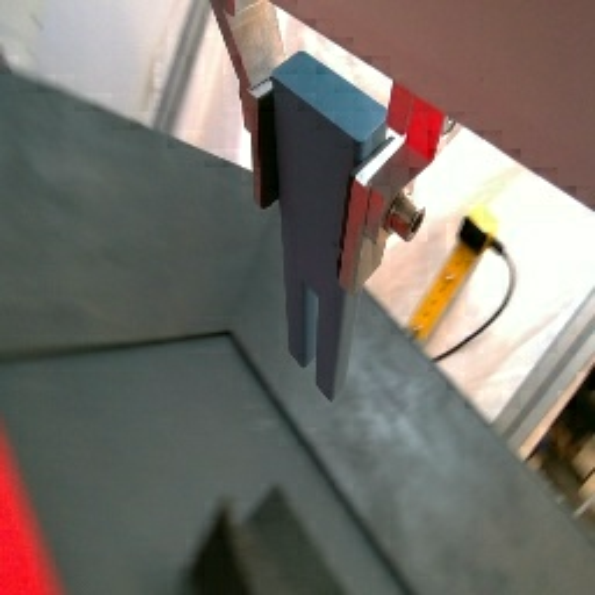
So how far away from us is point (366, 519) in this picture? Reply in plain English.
It's 45.6 cm away.

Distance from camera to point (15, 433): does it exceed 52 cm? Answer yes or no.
no

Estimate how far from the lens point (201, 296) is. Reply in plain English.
That's 52.6 cm.

